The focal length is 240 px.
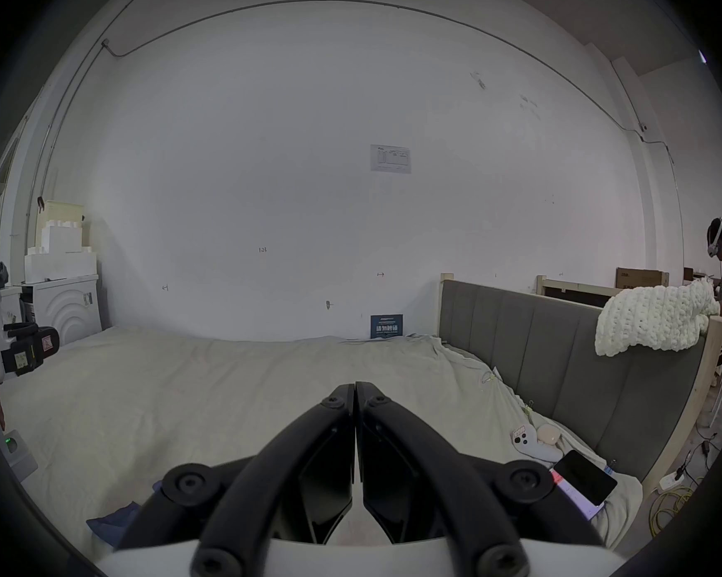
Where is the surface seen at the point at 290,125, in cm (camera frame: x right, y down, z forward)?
(-39.5, -90.7, 106.8)

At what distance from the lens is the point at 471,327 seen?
2.835 feet

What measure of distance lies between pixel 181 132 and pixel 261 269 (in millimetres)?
1072

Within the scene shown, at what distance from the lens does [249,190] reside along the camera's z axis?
109.0cm

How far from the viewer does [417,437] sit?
64mm

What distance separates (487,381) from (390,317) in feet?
2.232

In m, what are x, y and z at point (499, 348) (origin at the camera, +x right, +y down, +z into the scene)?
(0.456, 0.199, 0.680)

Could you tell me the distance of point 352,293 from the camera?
1227 millimetres

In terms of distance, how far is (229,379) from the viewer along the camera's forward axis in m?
0.691

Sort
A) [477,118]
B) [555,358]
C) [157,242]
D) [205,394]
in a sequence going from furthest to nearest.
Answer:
[477,118]
[157,242]
[205,394]
[555,358]

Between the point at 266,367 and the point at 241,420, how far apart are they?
0.328 metres

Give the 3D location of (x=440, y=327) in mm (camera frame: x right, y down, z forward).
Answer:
(406, 199, 1158)

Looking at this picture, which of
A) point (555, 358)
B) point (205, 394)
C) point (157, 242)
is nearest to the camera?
point (555, 358)

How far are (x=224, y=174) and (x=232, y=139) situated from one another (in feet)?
0.723

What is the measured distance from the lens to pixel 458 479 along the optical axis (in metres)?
0.044

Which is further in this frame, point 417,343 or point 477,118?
point 477,118

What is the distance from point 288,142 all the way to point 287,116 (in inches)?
7.26

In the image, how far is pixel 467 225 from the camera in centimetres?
126.9

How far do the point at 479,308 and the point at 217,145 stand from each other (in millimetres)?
1568

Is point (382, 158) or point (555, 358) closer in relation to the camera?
point (555, 358)

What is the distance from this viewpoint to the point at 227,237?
1.104m

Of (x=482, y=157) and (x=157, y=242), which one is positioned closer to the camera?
(x=157, y=242)

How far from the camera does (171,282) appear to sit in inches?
42.56
